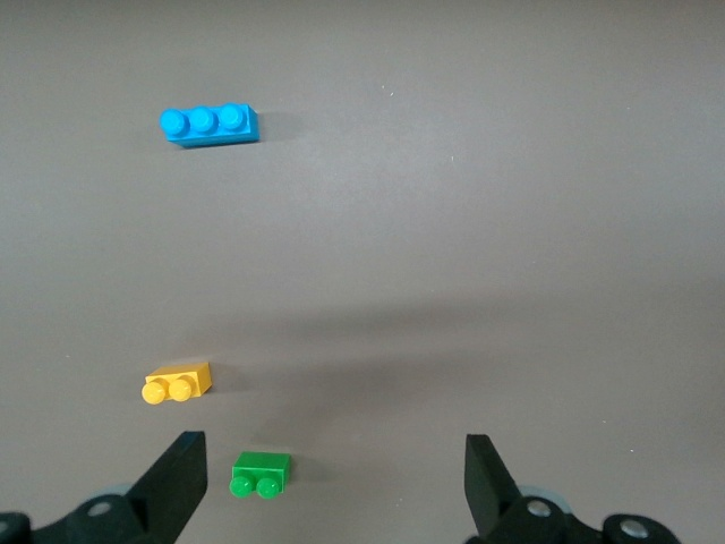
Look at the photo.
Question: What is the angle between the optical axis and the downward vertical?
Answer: approx. 6°

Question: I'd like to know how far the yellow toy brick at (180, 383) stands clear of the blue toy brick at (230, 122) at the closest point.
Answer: approx. 25.2 cm

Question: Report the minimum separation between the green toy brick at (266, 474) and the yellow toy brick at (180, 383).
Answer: approx. 9.4 cm

